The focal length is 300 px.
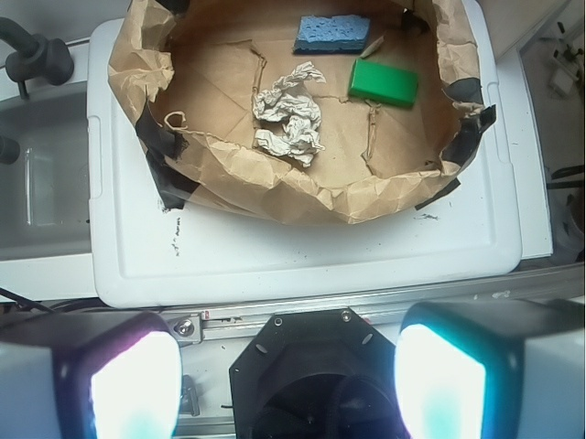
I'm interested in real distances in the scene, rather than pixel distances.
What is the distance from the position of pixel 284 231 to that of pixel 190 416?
19.3cm

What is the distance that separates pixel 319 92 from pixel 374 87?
0.170ft

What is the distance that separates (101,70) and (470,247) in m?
0.403

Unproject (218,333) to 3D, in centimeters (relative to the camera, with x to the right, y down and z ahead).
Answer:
(-5.5, 10.1, 27.6)

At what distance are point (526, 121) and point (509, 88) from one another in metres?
0.037

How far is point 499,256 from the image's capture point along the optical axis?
274mm

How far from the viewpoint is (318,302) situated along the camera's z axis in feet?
0.906

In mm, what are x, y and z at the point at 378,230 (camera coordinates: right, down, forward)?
(93, 6, 279)

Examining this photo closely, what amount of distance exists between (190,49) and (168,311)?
0.257 meters

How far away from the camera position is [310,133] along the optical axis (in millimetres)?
262

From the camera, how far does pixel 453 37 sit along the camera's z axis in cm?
18.2

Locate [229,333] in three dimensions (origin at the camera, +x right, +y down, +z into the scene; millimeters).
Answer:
(-45, 101, 276)

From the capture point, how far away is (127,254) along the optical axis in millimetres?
282

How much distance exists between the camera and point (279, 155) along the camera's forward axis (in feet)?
0.858

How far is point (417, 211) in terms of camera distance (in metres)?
0.280

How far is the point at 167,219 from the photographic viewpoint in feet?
0.931

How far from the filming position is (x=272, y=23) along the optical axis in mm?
292
